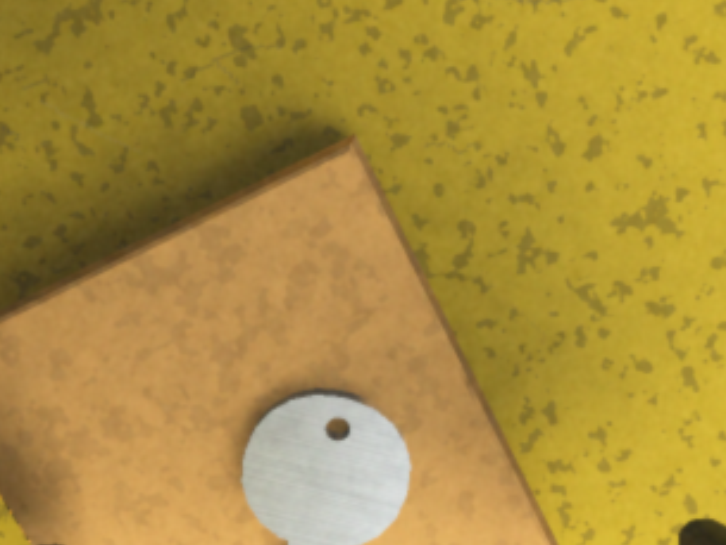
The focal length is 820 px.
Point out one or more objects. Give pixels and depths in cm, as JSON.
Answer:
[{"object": "key", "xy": [322, 489], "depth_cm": 13.5}, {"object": "box", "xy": [172, 415], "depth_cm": 13.5}]

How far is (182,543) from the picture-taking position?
0.462 ft

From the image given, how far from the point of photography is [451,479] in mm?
137

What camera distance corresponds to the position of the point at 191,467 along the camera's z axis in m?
0.14

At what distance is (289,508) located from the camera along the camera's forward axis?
13.5 cm

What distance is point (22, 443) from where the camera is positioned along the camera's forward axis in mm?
137

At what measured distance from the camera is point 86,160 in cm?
14.7

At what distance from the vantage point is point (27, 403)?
5.31 inches

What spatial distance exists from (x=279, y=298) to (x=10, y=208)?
0.185 ft

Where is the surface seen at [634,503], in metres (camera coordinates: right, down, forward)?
(0.053, 0.045, 0.161)

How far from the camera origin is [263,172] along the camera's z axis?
14.6 cm

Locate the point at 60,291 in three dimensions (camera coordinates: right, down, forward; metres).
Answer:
(-0.048, 0.003, 0.131)

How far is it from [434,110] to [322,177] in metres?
0.03
